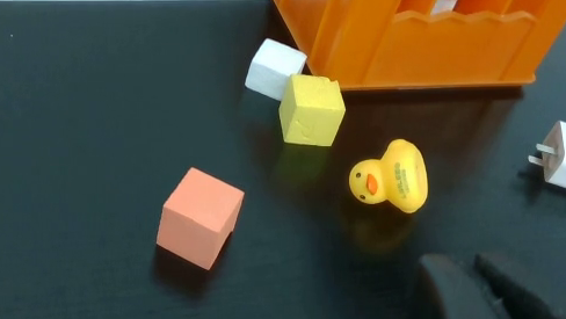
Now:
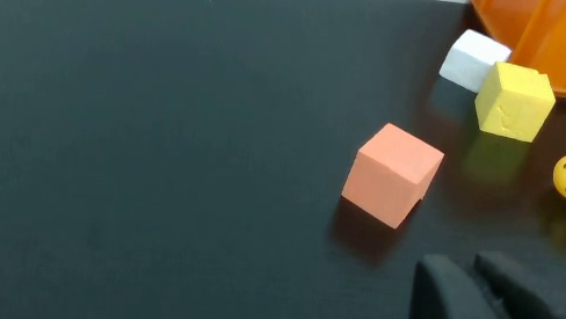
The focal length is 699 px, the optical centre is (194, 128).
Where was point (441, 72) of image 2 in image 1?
[246, 84]
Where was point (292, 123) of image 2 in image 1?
[106, 170]
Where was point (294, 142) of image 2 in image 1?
[108, 191]
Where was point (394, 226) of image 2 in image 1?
[208, 268]
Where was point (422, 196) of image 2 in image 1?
[232, 230]
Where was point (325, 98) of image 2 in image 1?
[137, 133]
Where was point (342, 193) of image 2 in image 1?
[157, 241]
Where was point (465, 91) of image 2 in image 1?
[270, 99]
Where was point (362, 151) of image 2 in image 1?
[167, 206]
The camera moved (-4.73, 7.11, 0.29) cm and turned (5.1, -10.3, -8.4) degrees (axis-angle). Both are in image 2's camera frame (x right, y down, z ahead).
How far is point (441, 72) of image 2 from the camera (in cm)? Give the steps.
Same point in image 1: (246, 84)
Lens distortion: small
Corrected for the turn = (246, 84) rotated by (-5.1, 10.3, 8.4) degrees = (376, 164)
Shift in y = 164 - 72 = 92 px
Pixels from centre = 164 - 128 = 36 px
Depth = (focal length * move down - pixels from centre * move ahead) / shift = (699 * 7.11 - 36 * 0.29) / 92 = (4969.89 - 10.44) / 92 = 4959.45 / 92 = 53.9 cm
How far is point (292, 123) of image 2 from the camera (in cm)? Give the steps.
Same point in image 1: (106, 170)
Lens distortion: small
Corrected for the turn = (106, 170) rotated by (-5.1, 10.3, 8.4) degrees = (222, 228)
Shift in y = 228 - 123 = 105 px
Pixels from centre = 228 - 128 = 100 px
Depth = (focal length * move down - pixels from centre * move ahead) / shift = (699 * 7.11 - 100 * 0.29) / 105 = (4969.89 - 29) / 105 = 4940.89 / 105 = 47.1 cm
